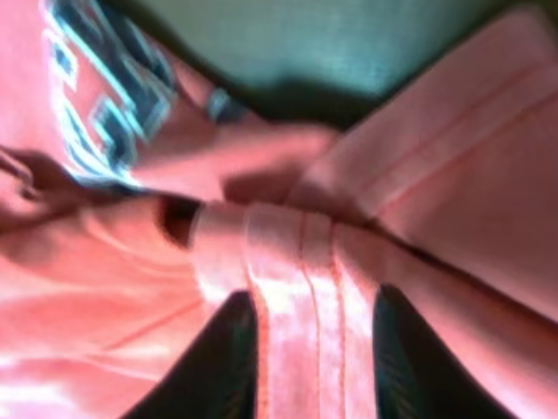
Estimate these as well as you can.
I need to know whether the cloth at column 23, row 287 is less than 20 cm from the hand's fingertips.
Yes.

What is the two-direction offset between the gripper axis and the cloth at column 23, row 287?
Left: 9.5 cm and down: 4.3 cm.

